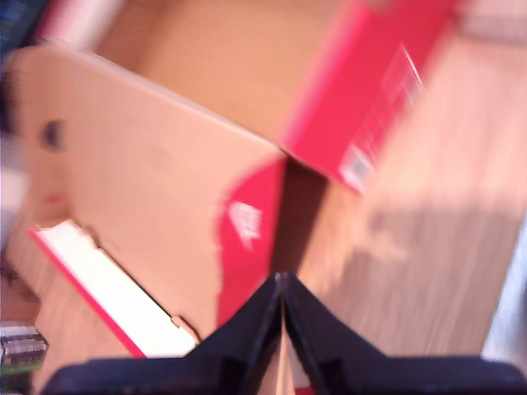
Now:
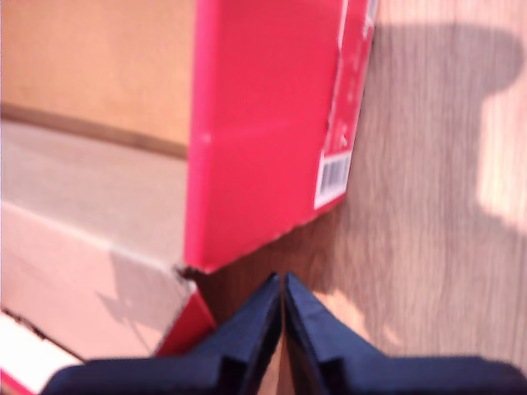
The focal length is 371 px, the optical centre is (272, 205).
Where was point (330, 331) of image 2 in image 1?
on the gripper
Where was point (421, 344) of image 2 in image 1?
[377, 301]
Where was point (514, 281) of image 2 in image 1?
[449, 267]
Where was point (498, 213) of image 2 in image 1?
[450, 222]
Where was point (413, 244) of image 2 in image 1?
[393, 232]
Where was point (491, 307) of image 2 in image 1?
[430, 283]
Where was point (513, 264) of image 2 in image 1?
[451, 257]
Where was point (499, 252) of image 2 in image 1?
[444, 247]
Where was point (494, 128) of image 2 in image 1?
[461, 171]
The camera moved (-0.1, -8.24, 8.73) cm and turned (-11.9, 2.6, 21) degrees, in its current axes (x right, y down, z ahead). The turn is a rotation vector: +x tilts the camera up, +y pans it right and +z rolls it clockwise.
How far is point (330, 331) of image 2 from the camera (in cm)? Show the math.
In image 1: it moves with the camera, so can't triangulate
Depth: about 8.9 cm
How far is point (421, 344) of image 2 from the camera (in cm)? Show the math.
In image 1: (377, 301)
Lens distortion: small
Without the rotation = (377, 301) rotated by (11.9, -2.6, -21) degrees = (370, 184)
Disparity in y = 184 - 344 = -160 px
Pixels from centre = 184 - 205 = -21 px
Depth = (focal length * move down - pixels from centre * move ahead) / disparity = (371 * (-8.24) - (-21) * 8.73) / (-160) = (-3057.04 - (-183.33)) / (-160) = -2873.71 / (-160) = 18.0 cm
